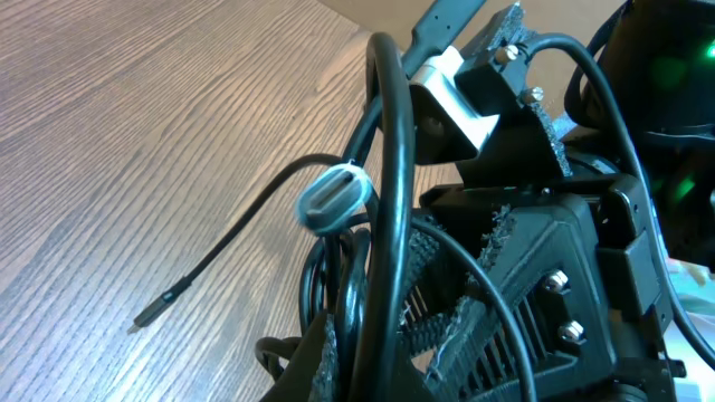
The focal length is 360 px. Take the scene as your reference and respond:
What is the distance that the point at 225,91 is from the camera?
19.21 inches

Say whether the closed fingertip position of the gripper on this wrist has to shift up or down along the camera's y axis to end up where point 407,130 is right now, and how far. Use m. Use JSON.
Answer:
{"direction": "up", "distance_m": 0.049}

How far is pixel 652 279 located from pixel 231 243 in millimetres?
345

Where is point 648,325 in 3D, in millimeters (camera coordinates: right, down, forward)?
(104, 44, 129)

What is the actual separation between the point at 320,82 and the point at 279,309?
0.37 m

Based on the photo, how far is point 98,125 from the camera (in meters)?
0.39

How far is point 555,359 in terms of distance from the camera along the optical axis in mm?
123

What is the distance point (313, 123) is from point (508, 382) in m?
0.46

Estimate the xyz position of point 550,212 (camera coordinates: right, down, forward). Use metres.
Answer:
(0.063, 0.004, 0.118)

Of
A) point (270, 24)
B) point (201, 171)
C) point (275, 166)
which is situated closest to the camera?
point (201, 171)

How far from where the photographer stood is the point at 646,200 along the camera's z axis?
0.12 meters

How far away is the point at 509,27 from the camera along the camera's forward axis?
0.435 ft

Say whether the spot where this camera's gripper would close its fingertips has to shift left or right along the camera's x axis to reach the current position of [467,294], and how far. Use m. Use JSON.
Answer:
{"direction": "right", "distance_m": 0.036}

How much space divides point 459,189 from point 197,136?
35.5 centimetres

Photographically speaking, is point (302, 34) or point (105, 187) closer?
point (105, 187)

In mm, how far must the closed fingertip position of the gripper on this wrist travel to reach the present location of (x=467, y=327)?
37

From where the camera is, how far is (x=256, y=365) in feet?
1.07

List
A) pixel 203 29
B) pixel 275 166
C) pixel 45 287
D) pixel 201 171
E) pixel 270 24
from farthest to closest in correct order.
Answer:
1. pixel 270 24
2. pixel 203 29
3. pixel 275 166
4. pixel 201 171
5. pixel 45 287

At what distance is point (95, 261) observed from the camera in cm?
31.8

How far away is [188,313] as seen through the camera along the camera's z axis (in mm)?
326

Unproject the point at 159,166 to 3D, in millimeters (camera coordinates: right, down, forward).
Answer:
(-216, -38, 392)

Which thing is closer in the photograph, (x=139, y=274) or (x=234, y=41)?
(x=139, y=274)

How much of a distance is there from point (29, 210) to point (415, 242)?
14.02 inches

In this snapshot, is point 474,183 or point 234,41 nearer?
point 474,183

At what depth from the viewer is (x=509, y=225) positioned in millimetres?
125

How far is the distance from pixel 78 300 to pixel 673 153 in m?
0.41

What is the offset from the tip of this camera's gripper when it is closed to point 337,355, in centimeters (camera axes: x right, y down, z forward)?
(-0.4, 0.0, -1.6)
